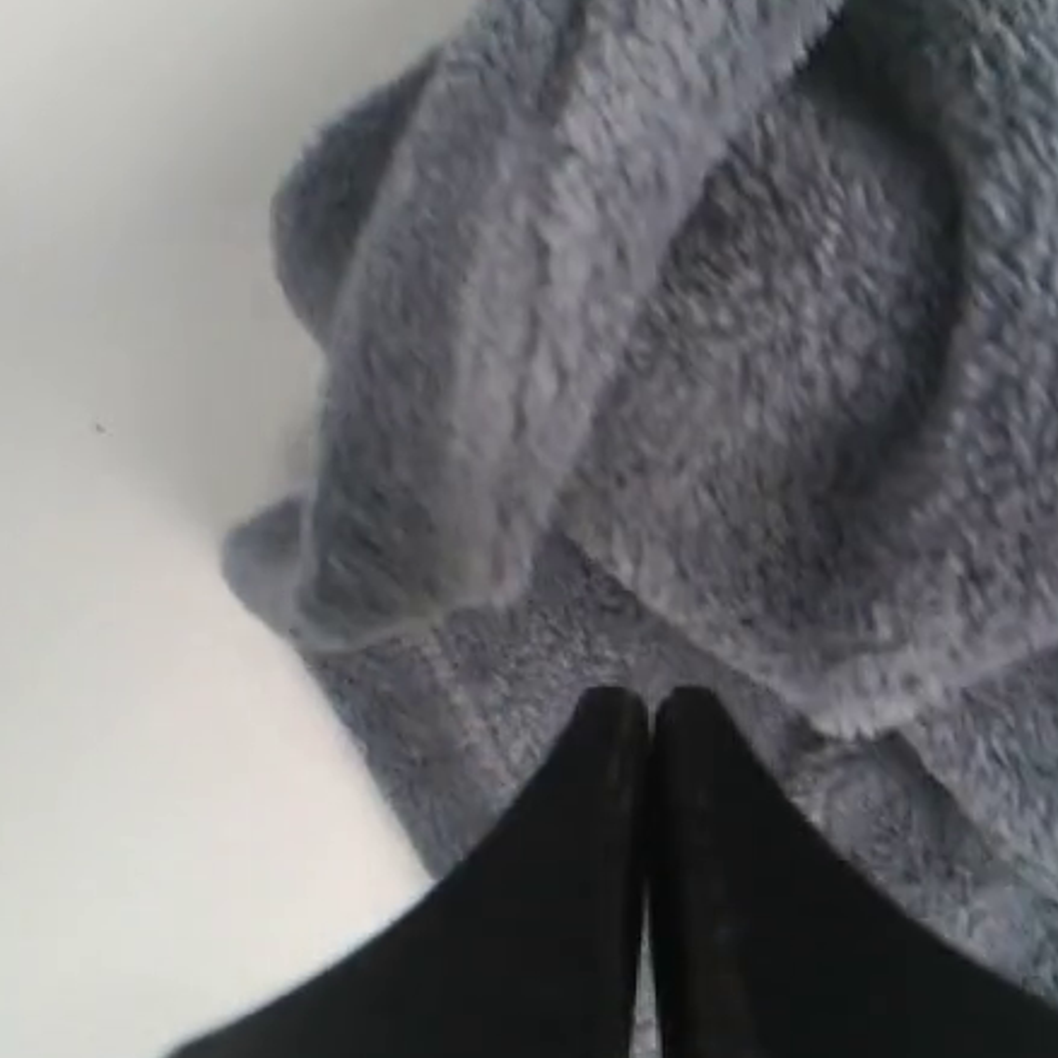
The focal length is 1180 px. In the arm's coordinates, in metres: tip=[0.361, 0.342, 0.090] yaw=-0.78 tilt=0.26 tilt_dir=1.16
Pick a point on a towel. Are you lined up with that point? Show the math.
Towel: pixel (878, 408)
Spot straight below the gripper: (679, 658)
Error right in the image ≈ 0.024 m
Error up in the image ≈ 0.043 m
Image right, in the arm's axes = (cos(yaw), sin(yaw)) = (cos(-0.78), sin(-0.78)) = (0.711, -0.703)
Image up, in the arm's axes = (-sin(yaw), cos(yaw)) = (0.703, 0.711)
Move = error right × image right + error up × image up = 0.024 × (0.711, -0.703) + 0.043 × (0.703, 0.711) = (0.047, 0.014) m
Goal = tip + move = (0.361, 0.342) + (0.047, 0.014) = (0.408, 0.356) m
Distance to move = √(0.047² + 0.014²) = 0.049 m
Lined up (within 0.02 m)? 0.049 ≥ 0.02, so no
